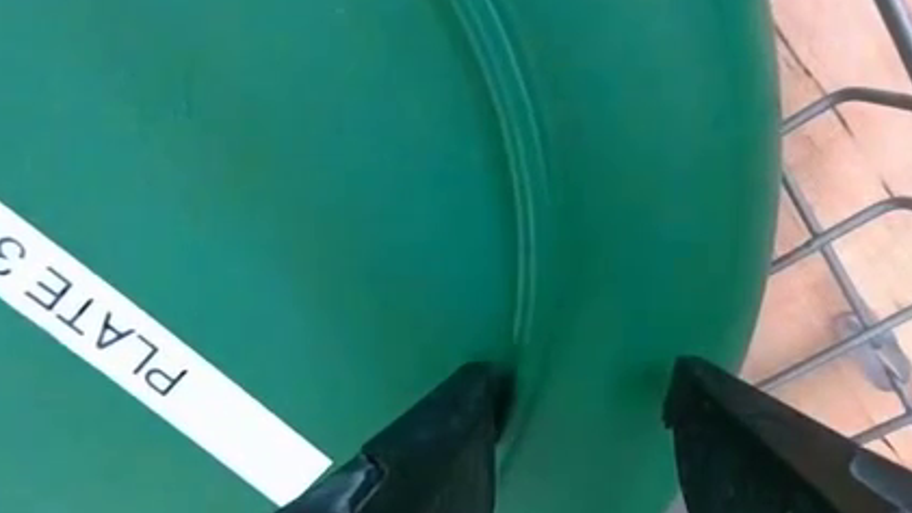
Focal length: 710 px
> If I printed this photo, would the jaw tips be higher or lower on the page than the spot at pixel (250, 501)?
Higher
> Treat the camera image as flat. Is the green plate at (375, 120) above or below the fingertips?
Above
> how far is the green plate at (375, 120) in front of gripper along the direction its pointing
Approx. 1.8 cm
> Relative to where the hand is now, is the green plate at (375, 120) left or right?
Left
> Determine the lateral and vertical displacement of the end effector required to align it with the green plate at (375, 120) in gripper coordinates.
3.2 cm to the left / 4.0 cm up
